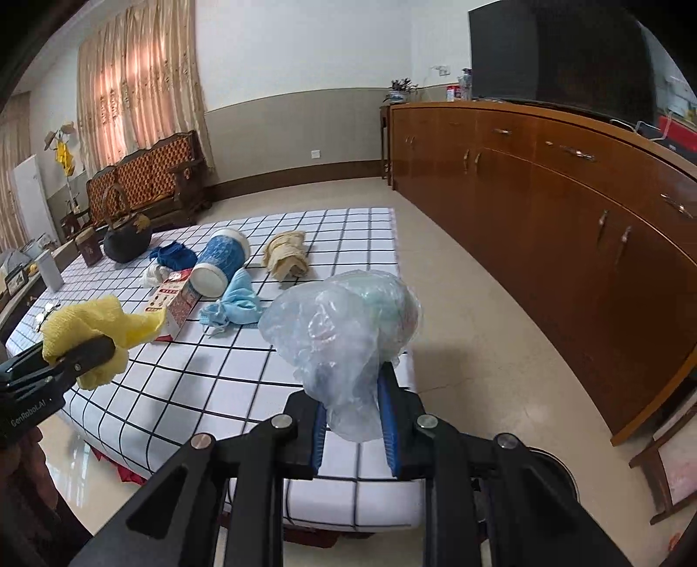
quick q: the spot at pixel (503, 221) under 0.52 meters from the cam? No
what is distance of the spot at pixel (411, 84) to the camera 183.3 centimeters
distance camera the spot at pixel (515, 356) 75.8 centimeters
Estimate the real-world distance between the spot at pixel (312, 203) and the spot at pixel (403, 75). 168.3 centimeters
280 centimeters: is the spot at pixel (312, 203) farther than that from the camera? No
